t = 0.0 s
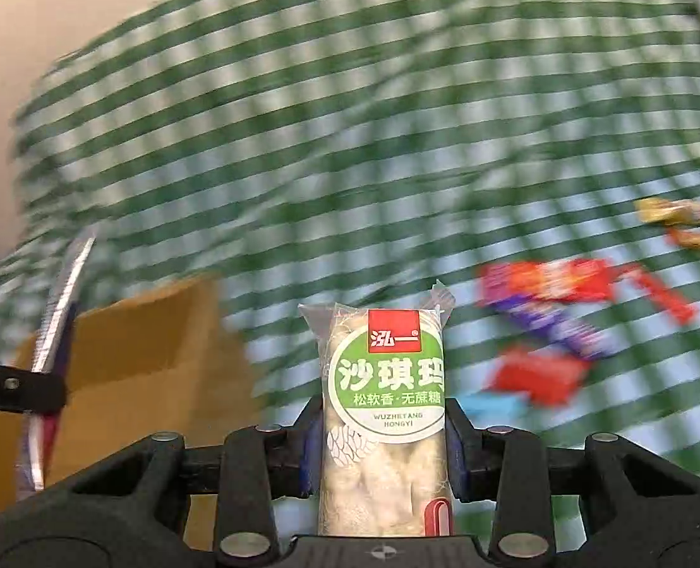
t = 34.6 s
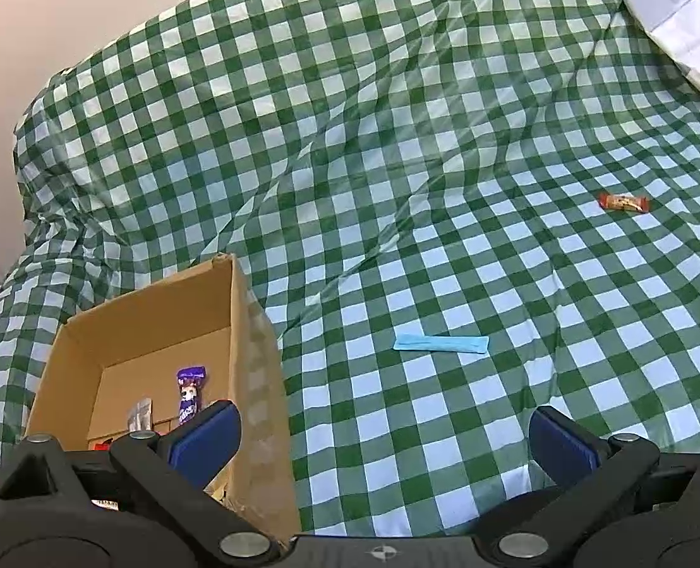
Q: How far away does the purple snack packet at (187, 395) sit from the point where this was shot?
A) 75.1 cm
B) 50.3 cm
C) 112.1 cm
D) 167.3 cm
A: B) 50.3 cm
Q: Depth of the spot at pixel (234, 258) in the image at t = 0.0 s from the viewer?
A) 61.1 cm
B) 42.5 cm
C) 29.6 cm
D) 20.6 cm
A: A) 61.1 cm
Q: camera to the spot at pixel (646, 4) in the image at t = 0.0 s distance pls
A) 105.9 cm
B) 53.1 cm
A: B) 53.1 cm
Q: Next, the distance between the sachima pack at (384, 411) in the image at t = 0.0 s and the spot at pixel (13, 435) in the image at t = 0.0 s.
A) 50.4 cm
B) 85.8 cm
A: A) 50.4 cm
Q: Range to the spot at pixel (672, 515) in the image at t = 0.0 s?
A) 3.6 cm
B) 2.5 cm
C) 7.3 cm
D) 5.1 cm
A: D) 5.1 cm
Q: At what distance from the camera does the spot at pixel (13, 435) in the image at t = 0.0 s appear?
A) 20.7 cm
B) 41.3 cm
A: B) 41.3 cm
